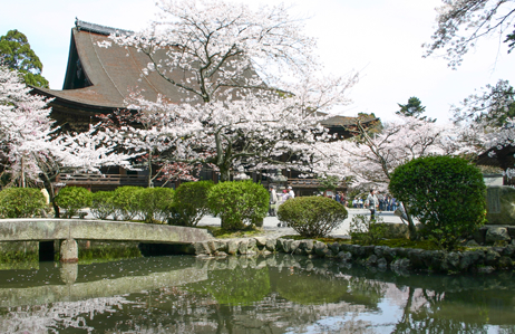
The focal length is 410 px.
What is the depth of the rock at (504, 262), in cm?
782.4
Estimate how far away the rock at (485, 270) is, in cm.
771.9
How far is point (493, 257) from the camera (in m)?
7.797
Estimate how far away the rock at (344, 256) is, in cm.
931.2
